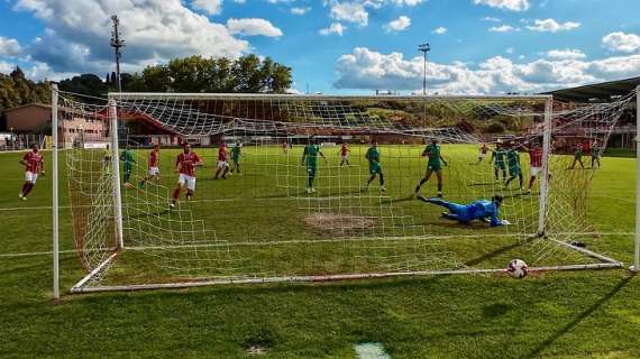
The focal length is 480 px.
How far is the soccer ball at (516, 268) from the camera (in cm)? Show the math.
Edge pixels: (507, 268), (527, 268)
True size ≈ 28.9 cm
Size in the image = 527 - 507 = 20 px
Distance = focal length * true size / size in the image = 480 * 28.9 / 20 = 693.6 cm
